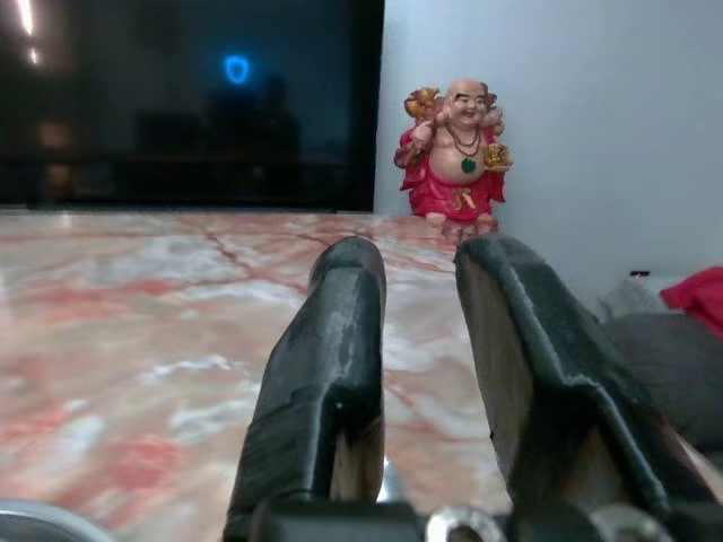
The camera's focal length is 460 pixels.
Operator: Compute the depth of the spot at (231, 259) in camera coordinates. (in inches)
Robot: 25.4in
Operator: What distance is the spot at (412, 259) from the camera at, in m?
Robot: 0.682m
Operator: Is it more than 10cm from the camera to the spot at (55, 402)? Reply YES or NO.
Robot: YES
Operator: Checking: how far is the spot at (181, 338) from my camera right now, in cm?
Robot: 41.7cm
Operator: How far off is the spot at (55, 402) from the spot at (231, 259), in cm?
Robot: 34.1cm
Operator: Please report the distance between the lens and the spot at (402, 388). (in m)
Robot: 0.358m
